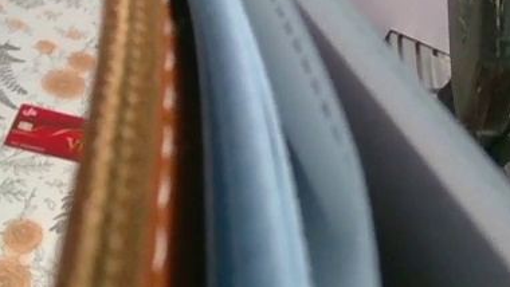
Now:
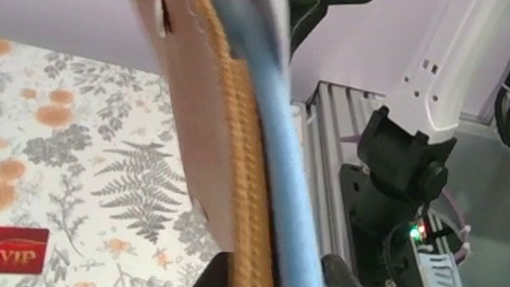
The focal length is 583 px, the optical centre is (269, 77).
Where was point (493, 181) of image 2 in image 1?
out of view
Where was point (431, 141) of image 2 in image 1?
out of view
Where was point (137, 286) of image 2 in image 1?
hidden
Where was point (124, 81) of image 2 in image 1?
out of view
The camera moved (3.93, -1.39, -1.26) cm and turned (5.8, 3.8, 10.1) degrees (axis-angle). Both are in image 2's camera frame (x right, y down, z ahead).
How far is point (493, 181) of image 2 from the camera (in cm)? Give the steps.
Match in image 1: out of view, so can't triangulate
Estimated depth ≈ 79.8 cm
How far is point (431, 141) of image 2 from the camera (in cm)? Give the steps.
Match in image 1: out of view, so can't triangulate
Estimated depth ≈ 53.9 cm
